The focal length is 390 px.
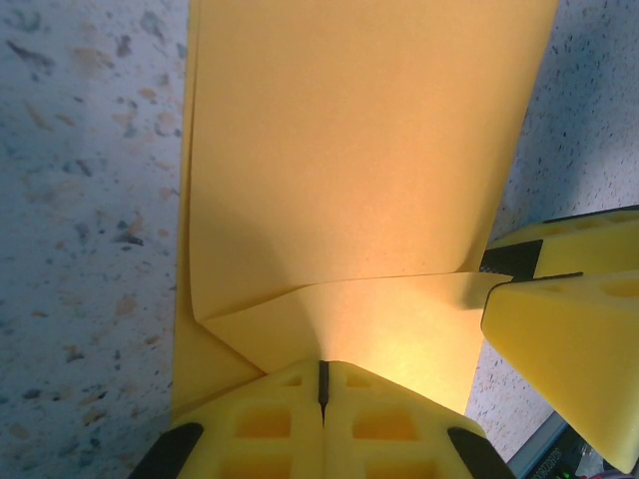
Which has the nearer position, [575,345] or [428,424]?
[428,424]

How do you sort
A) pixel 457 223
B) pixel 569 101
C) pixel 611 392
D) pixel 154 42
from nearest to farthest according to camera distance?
pixel 154 42
pixel 611 392
pixel 457 223
pixel 569 101

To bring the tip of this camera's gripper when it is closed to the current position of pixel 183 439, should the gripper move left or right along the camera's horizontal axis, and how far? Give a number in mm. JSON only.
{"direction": "left", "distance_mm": 21}

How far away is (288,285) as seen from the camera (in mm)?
78

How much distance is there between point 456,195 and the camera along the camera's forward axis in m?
0.11

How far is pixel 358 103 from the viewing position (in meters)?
0.07

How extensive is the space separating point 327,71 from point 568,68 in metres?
0.12

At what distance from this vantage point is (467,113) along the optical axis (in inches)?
3.93

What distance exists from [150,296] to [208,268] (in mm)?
10

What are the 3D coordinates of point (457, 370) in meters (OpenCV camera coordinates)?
(0.049, 0.047, 0.137)

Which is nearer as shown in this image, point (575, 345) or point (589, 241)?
point (575, 345)

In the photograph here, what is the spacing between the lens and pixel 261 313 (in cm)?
7.5

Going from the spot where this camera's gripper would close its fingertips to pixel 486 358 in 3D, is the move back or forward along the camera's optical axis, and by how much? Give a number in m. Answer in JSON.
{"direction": "forward", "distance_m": 0.072}

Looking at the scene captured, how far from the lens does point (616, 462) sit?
78mm

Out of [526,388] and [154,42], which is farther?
[526,388]

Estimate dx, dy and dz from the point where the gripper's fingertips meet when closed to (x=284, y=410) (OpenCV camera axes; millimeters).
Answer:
(-8, -4, -25)

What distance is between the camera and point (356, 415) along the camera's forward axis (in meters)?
0.07

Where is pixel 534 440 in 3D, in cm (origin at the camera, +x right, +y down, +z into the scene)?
(15.0, 14.1, 26.8)

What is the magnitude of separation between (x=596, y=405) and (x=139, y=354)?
0.296 ft

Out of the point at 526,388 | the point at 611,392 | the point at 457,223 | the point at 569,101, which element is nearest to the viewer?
the point at 611,392

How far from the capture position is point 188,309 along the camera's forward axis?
0.223 ft

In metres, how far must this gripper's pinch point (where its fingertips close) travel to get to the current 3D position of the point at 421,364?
0.04

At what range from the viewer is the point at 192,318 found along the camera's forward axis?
6.9 cm

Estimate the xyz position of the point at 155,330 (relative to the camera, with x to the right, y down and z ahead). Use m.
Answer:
(-0.028, 0.015, 0.065)

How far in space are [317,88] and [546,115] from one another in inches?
4.30

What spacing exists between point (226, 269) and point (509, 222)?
0.12m
